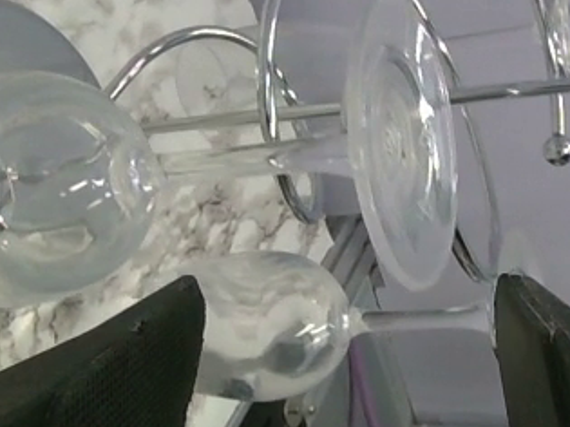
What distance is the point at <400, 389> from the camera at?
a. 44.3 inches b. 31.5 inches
b.
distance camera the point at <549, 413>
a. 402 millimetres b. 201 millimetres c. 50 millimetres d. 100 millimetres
d.
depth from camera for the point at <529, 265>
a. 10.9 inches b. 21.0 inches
a.
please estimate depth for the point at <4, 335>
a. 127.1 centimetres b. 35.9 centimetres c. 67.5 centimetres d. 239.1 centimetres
b.
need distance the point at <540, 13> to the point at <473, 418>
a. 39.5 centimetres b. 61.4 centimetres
b.
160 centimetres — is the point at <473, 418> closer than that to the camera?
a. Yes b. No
a.
